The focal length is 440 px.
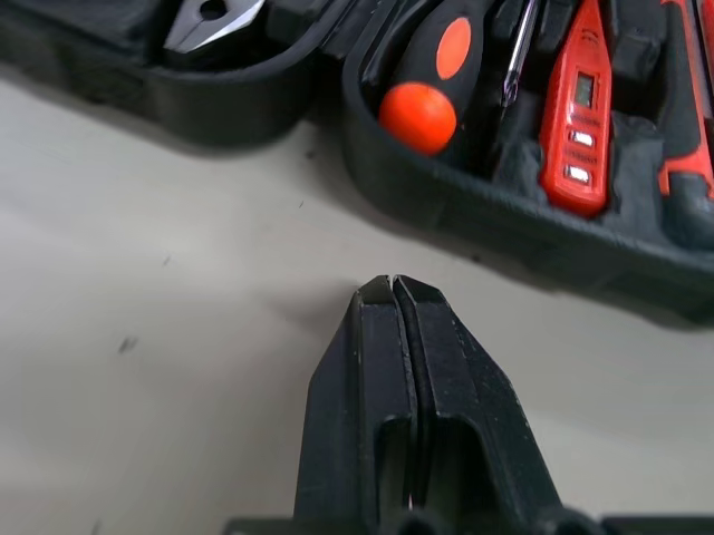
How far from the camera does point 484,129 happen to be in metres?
0.12

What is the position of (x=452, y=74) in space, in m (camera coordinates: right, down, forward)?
(0.024, -0.050, 0.110)

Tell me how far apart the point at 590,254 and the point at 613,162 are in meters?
0.03

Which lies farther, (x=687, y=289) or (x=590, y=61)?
(x=590, y=61)

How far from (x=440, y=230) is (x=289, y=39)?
0.213 feet

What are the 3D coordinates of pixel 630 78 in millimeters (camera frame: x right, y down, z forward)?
(84, -58, 132)

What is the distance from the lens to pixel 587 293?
0.12 metres

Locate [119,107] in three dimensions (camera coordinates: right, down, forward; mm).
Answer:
(-63, -43, 116)

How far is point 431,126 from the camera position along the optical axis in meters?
0.11

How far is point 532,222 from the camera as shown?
0.335 feet

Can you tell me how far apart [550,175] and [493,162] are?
14 mm

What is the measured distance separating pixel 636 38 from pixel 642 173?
5.5 cm

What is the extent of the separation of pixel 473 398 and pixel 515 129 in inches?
3.29

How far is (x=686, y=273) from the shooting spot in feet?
0.33

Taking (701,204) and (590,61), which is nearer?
(701,204)

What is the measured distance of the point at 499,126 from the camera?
0.12 m

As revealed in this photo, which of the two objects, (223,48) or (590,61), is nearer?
(223,48)

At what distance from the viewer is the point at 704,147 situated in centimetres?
11.3

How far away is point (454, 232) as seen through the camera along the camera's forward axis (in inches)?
4.44

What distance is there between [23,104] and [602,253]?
0.15 m

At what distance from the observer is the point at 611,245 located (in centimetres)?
10.1
